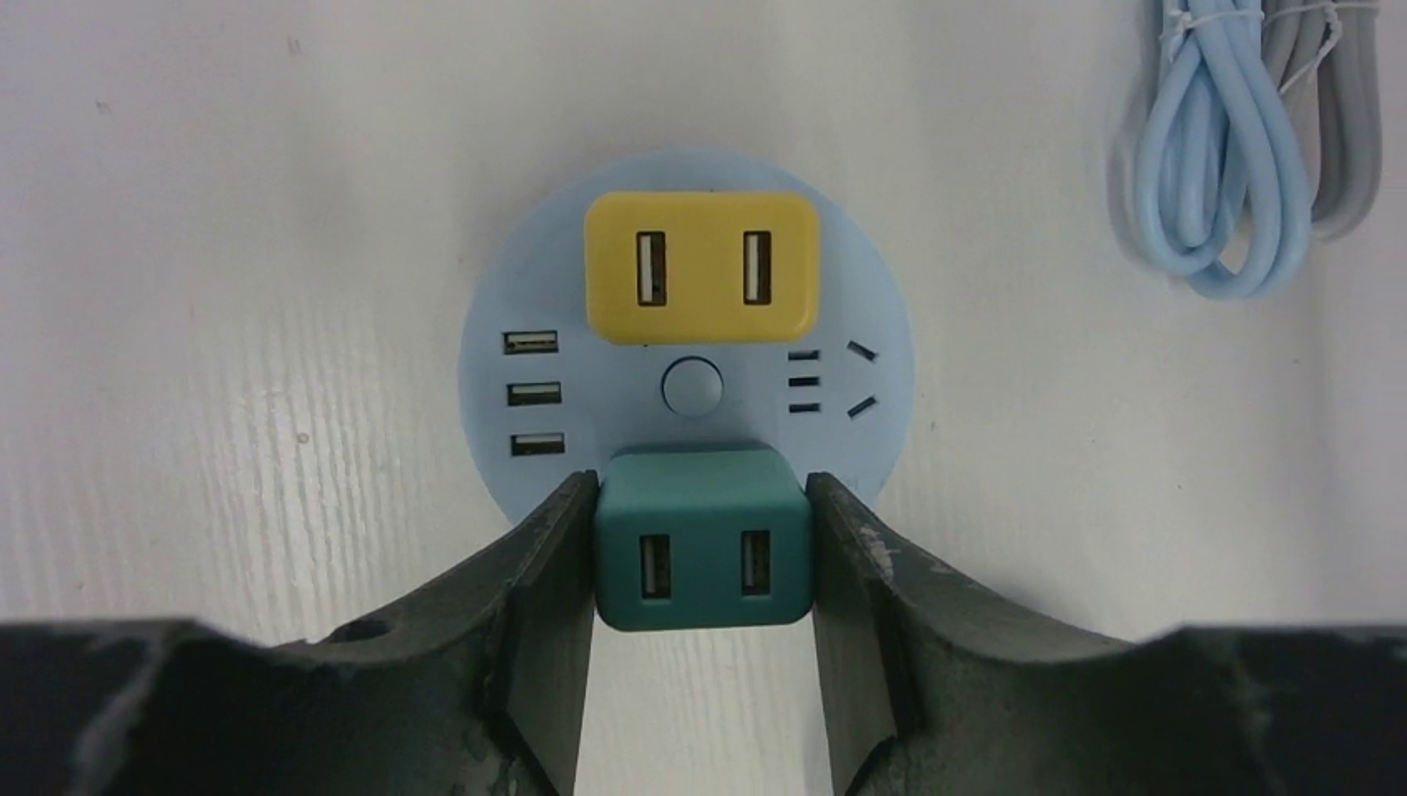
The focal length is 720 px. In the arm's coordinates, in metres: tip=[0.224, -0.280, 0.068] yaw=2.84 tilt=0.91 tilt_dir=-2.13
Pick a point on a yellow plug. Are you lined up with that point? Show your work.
Yellow plug: at (701, 257)
Where the gripper would land if lowered vertically: (705, 490)
Error right in the picture ≈ -0.004 m
Error up in the picture ≈ 0.045 m
Picture right, in the arm's axes = (cos(yaw), sin(yaw)) = (cos(2.84), sin(2.84)) = (-0.955, 0.297)
Picture up, in the arm's axes = (-sin(yaw), cos(yaw)) = (-0.297, -0.955)
Move = error right × picture right + error up × picture up = -0.004 × (-0.955, 0.297) + 0.045 × (-0.297, -0.955) = (-0.010, -0.044) m
New position = tip + move = (0.224, -0.280) + (-0.010, -0.044) = (0.214, -0.324) m
Length of the move = √((-0.010)² + (-0.044)²) = 0.045 m
Lined up (within 0.02 m)? 0.045 ≥ 0.02, so no
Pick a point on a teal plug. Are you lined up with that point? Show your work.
Teal plug: at (705, 509)
Where the gripper would land if lowered vertically: (705, 490)
Error right in the picture ≈ -0.008 m
Error up in the picture ≈ 0.000 m
Picture right, in the arm's axes = (cos(yaw), sin(yaw)) = (cos(2.84), sin(2.84)) = (-0.955, 0.297)
Picture up, in the arm's axes = (-sin(yaw), cos(yaw)) = (-0.297, -0.955)
Move = error right × picture right + error up × picture up = -0.008 × (-0.955, 0.297) + 0.000 × (-0.297, -0.955) = (0.008, -0.002) m
New position = tip + move = (0.224, -0.280) + (0.008, -0.002) = (0.232, -0.282) m
Length of the move = √(0.008² + (-0.002)²) = 0.008 m
Lined up (within 0.02 m)? 0.008 < 0.02, so yes
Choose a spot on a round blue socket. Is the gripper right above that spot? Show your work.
Round blue socket: at (564, 390)
Where the gripper would land if lowered vertically: (705, 490)
Error right in the picture ≈ -0.026 m
Error up in the picture ≈ 0.020 m
Picture right, in the arm's axes = (cos(yaw), sin(yaw)) = (cos(2.84), sin(2.84)) = (-0.955, 0.297)
Picture up, in the arm's axes = (-sin(yaw), cos(yaw)) = (-0.297, -0.955)
Move = error right × picture right + error up × picture up = -0.026 × (-0.955, 0.297) + 0.020 × (-0.297, -0.955) = (0.019, -0.027) m
New position = tip + move = (0.224, -0.280) + (0.019, -0.027) = (0.243, -0.307) m
Length of the move = √(0.019² + (-0.027)²) = 0.033 m
Lined up (within 0.02 m)? 0.033 ≥ 0.02, so no
